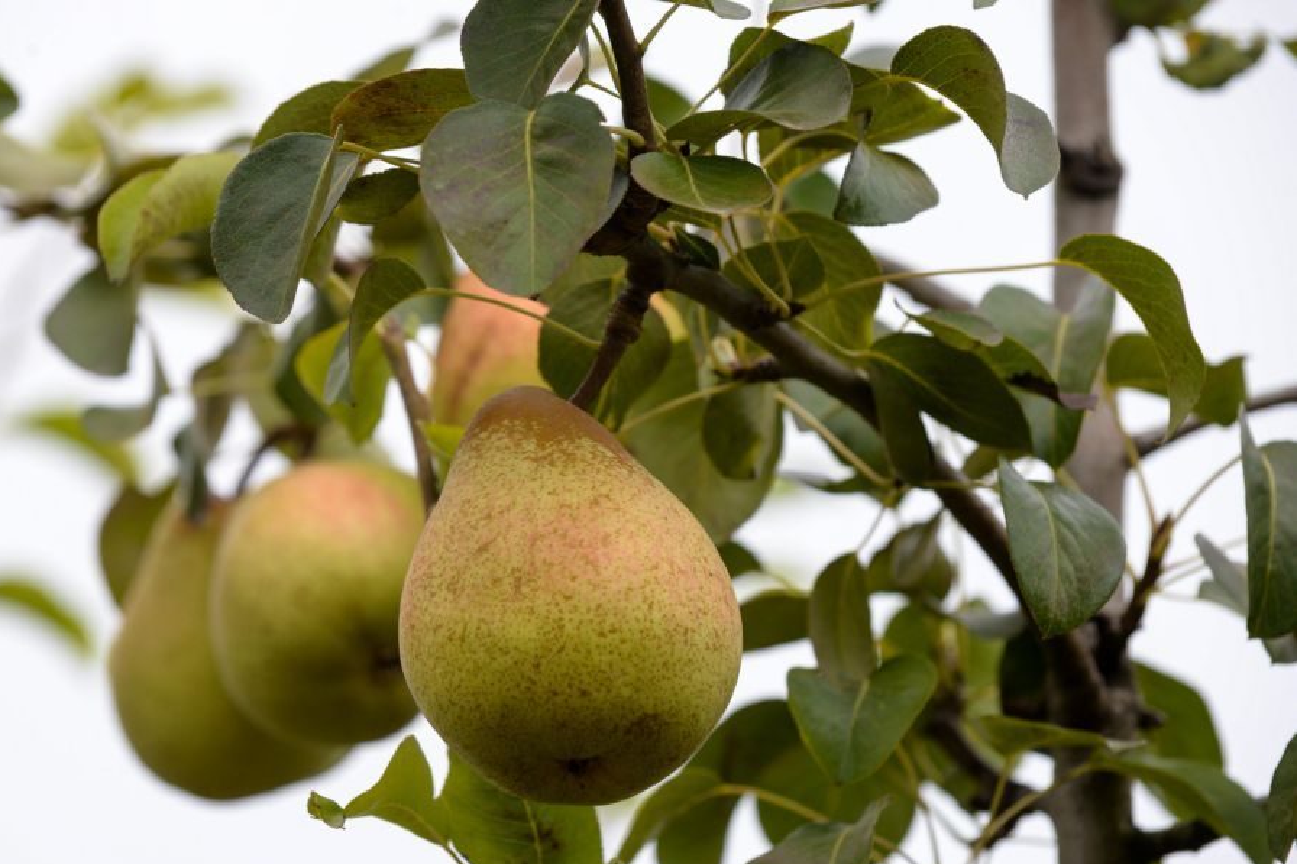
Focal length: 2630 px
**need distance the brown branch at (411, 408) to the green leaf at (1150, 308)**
20.7 cm

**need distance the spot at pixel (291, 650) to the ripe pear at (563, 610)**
28.8 cm

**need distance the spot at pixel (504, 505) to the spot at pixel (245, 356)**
40.8 cm

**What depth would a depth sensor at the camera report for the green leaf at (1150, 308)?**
62.4 cm

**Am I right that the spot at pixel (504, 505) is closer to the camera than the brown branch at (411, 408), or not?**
yes

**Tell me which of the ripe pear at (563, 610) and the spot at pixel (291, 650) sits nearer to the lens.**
the ripe pear at (563, 610)

